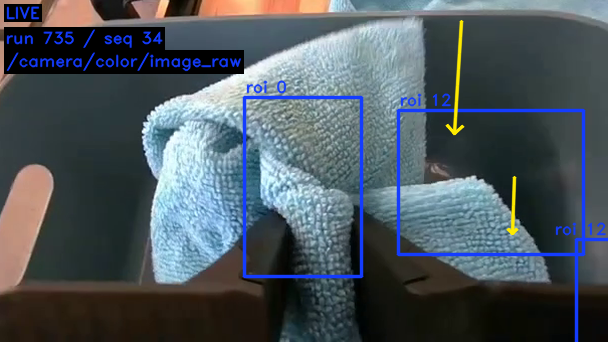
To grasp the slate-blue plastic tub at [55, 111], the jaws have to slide left.
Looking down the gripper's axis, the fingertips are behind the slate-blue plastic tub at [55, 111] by 68 millimeters.
